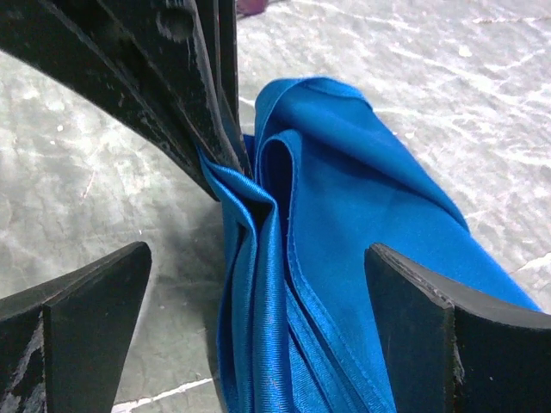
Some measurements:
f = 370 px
Which one is less deep in the scene, the surface at <272, 326> or the surface at <481, 325>?
The surface at <481, 325>.
How far is the surface at <236, 111> from where the picture was taken?
Approx. 14.8 cm.
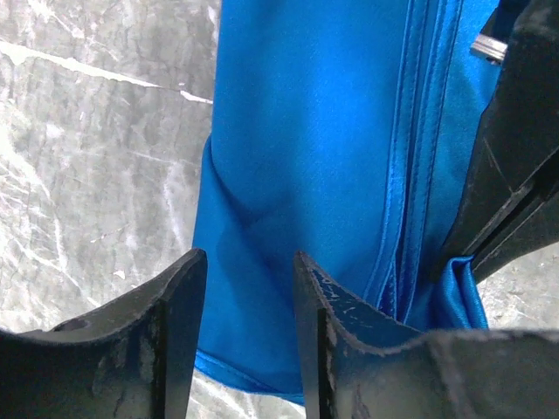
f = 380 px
Which one is less deep in the scene, the surface at <376, 179> or the surface at <20, 243>?
The surface at <376, 179>.
How far is the surface at <395, 370> from where the picture was taken?
Approx. 4.2 cm.
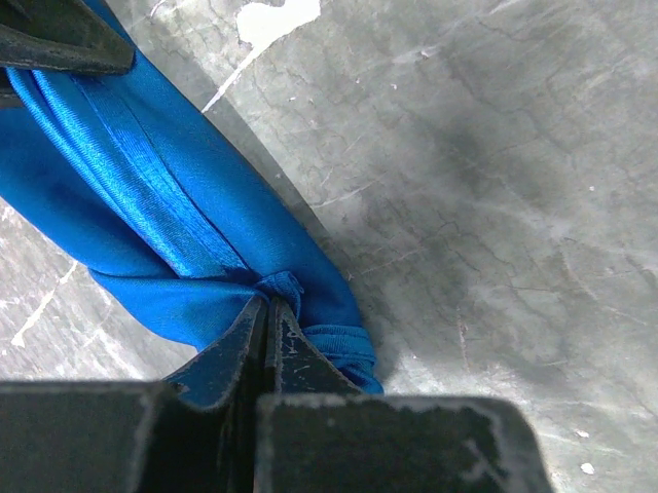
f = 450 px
Which one is less deep in the scene, the surface at <541, 271> or the surface at <251, 253>?
The surface at <541, 271>.
How far is the surface at <100, 180> from where the picture was taken?
Approx. 13.9 cm.
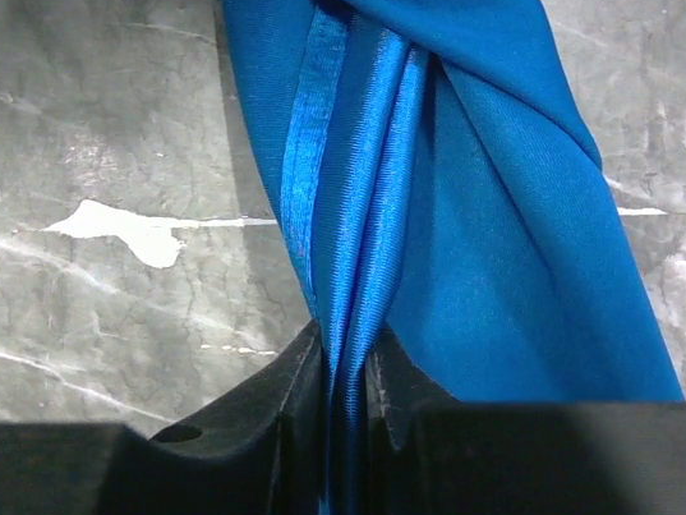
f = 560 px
How far is the surface at <634, 483> from where the picture was taken?
Approx. 3.0 cm.
